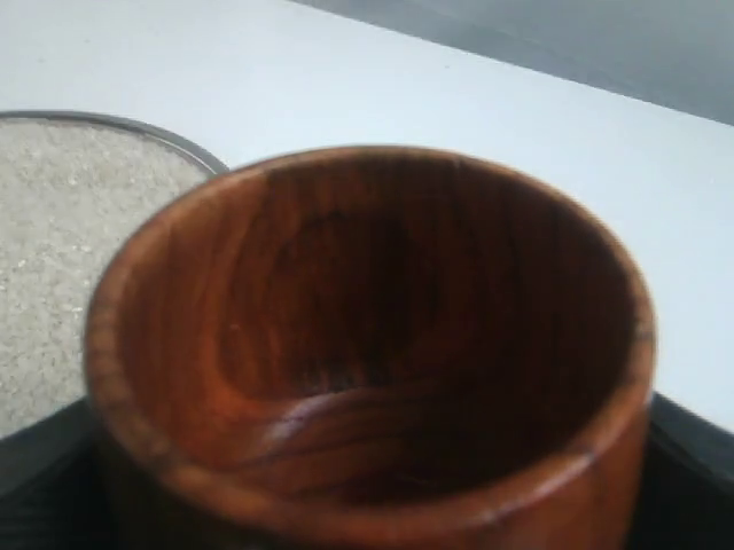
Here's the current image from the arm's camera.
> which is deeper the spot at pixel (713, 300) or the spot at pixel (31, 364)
the spot at pixel (713, 300)
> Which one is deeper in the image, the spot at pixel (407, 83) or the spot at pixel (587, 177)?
the spot at pixel (407, 83)
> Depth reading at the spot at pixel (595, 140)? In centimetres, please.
38.2 centimeters
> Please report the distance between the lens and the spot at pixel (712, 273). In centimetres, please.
30.2 centimeters
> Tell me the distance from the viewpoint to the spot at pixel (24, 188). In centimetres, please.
26.0 centimeters
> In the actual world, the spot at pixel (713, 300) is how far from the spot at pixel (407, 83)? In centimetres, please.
24.7 centimeters
